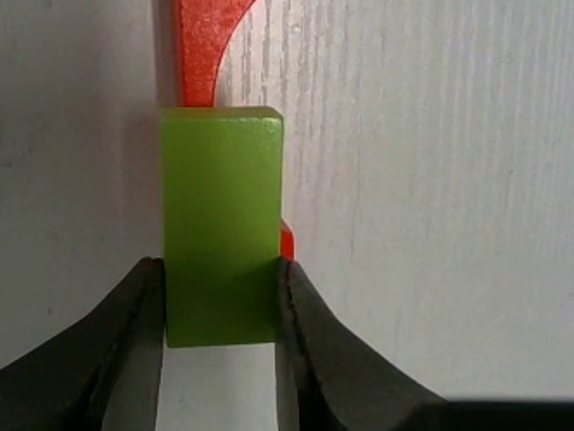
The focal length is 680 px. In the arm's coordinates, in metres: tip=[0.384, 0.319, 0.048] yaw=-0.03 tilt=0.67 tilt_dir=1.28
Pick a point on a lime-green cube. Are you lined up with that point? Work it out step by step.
Lime-green cube: pixel (220, 222)
Going straight down, the gripper lands at: (222, 276)
Offset right in the image ≈ -0.001 m
Offset up in the image ≈ 0.014 m
Image right, in the arm's axes = (cos(yaw), sin(yaw)) = (cos(-0.03), sin(-0.03)) = (1.000, -0.030)
Image up, in the arm's axes = (-sin(yaw), cos(yaw)) = (0.030, 1.000)
Move = offset right · image right + offset up · image up = -0.001 · (1.000, -0.030) + 0.014 · (0.030, 1.000) = (-0.001, 0.014) m
Goal = tip + move = (0.384, 0.319) + (-0.001, 0.014) = (0.383, 0.333) m
Length of the move = √((-0.001)² + 0.014²) = 0.014 m
Lined up (within 0.02 m)? 0.014 < 0.02, so yes
